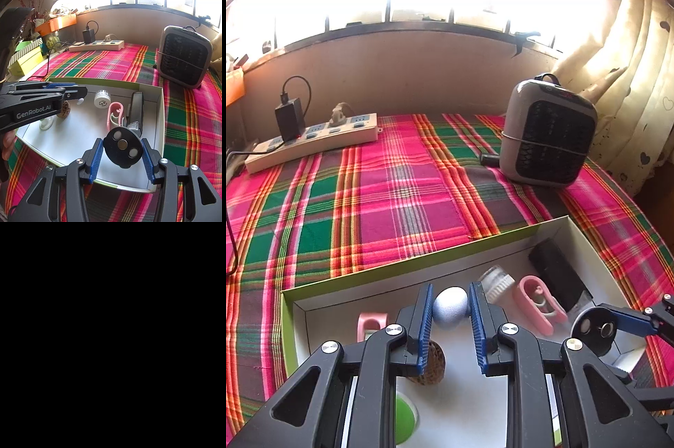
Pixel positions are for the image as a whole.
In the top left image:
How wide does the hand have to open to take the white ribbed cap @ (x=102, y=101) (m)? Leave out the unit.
0.026
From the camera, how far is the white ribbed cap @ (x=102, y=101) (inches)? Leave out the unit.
6.3
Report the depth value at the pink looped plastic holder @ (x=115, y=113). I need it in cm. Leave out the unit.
15.4
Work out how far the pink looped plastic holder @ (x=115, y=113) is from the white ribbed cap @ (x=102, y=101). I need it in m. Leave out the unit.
0.028
